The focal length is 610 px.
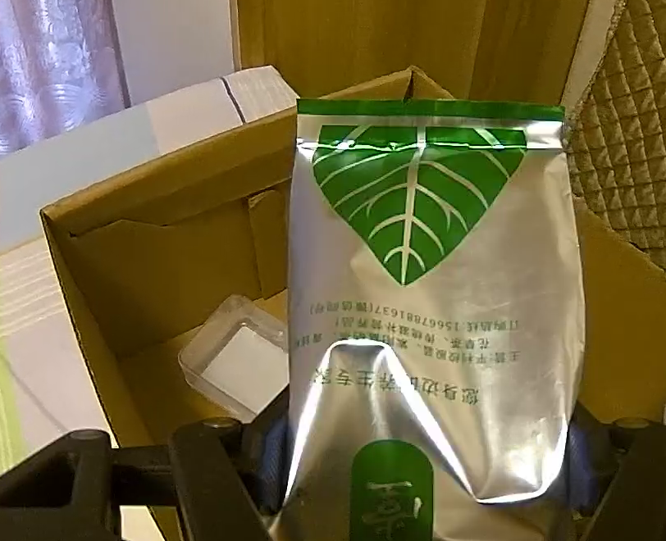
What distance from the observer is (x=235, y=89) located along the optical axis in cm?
52.8

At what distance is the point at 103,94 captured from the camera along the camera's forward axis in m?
1.373

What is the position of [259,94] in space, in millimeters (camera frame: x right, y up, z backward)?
(-68, 154, -524)

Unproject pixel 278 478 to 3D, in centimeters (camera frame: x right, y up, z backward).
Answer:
(-1.1, -4.0, -11.5)

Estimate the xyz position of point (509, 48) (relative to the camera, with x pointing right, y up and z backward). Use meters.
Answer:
(0.220, 0.284, -0.722)

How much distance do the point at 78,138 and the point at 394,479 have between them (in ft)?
1.528

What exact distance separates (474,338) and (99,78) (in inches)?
56.07

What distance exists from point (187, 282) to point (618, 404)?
23.9 centimetres

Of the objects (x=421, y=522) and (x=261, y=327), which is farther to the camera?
(x=261, y=327)

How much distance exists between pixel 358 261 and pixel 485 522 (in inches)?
2.54

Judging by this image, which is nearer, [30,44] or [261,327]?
[261,327]

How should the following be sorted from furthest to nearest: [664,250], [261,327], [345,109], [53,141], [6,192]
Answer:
[664,250] > [53,141] > [6,192] > [261,327] > [345,109]

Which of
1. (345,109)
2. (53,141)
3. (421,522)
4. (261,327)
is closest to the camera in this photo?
(421,522)

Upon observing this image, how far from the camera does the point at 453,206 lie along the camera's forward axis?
0.147 meters

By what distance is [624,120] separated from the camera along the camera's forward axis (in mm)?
669

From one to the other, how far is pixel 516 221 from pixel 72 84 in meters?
1.409

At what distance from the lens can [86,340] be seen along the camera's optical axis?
0.234 metres

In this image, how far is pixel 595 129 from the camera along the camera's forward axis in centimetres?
71.3

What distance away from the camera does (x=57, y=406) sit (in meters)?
0.334

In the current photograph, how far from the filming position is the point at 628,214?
718 mm

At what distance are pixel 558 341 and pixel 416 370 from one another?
31 millimetres

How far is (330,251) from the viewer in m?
0.144

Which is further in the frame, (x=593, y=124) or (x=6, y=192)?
(x=593, y=124)
